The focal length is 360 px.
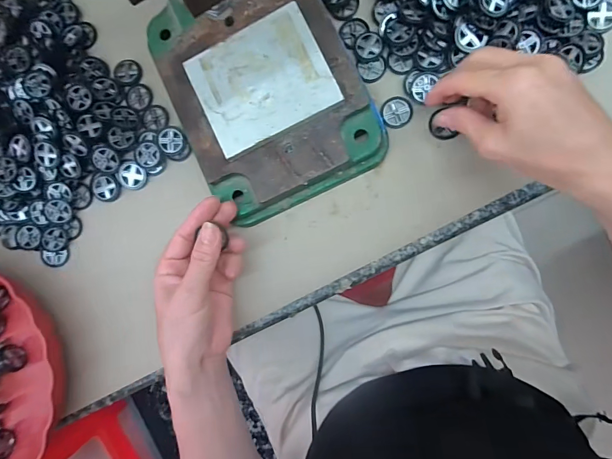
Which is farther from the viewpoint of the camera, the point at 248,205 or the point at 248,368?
the point at 248,368

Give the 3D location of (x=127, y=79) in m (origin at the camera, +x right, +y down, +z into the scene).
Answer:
(-0.183, -0.153, 0.357)

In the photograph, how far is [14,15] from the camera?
13.97 inches

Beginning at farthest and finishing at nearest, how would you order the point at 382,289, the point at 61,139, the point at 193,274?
the point at 382,289
the point at 61,139
the point at 193,274

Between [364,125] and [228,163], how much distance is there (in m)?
0.121

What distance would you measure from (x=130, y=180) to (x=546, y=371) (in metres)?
0.482

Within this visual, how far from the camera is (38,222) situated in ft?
1.162

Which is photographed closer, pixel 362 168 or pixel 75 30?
pixel 362 168

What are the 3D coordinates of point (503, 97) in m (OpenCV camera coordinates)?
(0.127, -0.085, 0.241)

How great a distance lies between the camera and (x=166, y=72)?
31.5 cm

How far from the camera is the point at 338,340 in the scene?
50.3cm

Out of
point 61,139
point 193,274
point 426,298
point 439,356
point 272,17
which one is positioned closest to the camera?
point 193,274

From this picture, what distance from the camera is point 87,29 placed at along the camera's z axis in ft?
1.193

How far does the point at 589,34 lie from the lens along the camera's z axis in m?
0.317

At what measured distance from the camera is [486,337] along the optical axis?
1.412 feet

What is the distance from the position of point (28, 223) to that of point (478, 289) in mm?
517

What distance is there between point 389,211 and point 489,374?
19.5 cm

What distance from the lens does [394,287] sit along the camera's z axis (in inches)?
22.05

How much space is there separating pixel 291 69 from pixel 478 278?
348 mm

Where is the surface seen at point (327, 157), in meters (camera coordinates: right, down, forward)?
(0.017, -0.059, 0.299)

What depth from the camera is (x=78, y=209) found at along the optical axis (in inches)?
14.04

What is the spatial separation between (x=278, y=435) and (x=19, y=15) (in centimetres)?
56.2
